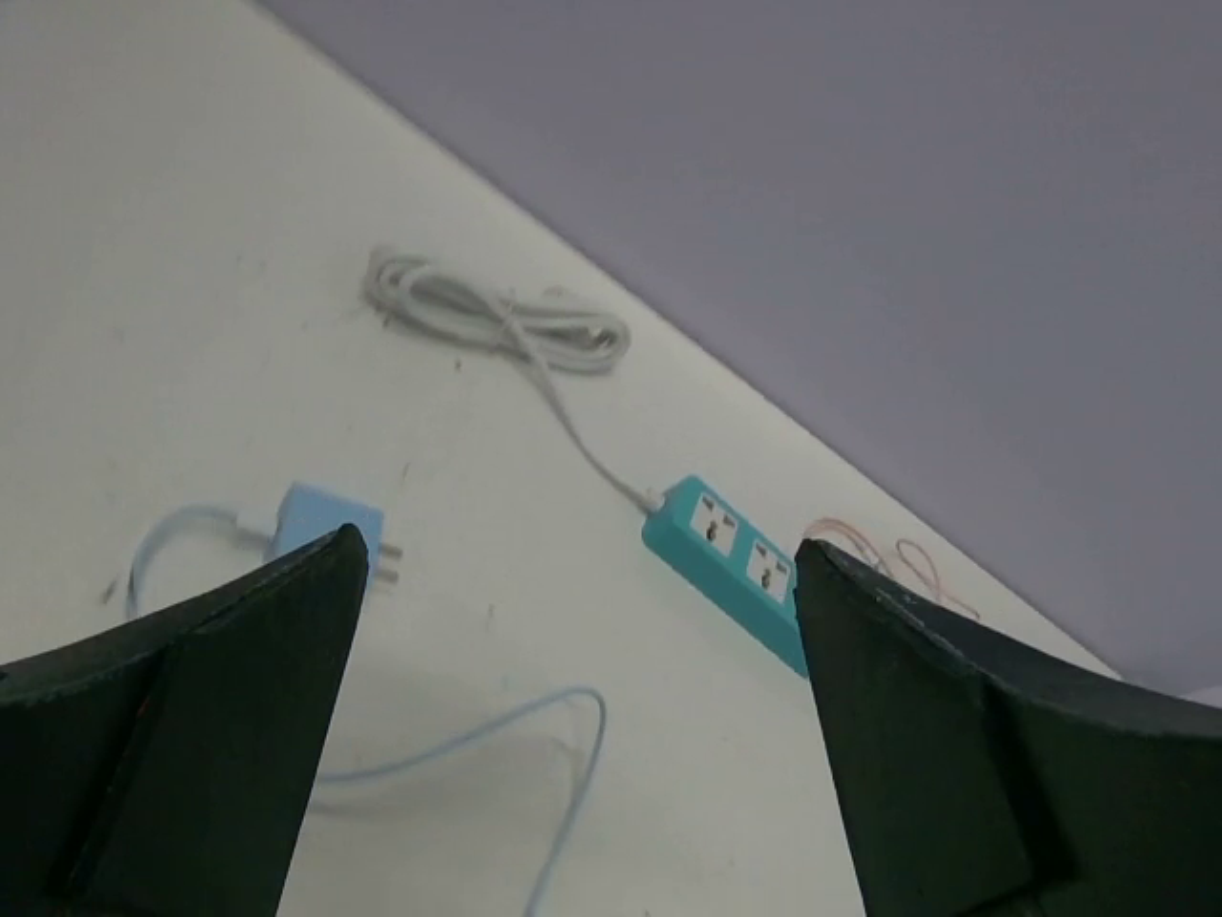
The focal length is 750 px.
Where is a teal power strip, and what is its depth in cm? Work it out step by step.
Position in the image: (697, 533)
Opposite edges: (718, 605), (770, 543)
Size in the image = √((770 - 718)² + (605 - 543)²) = 81 px
True size ≈ 5.5 cm
Distance from the camera = focal length × true size / size in the image = 750 × 5.5 / 81 = 50.9 cm
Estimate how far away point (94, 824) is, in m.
0.072
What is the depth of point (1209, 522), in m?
0.641
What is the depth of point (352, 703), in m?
0.322
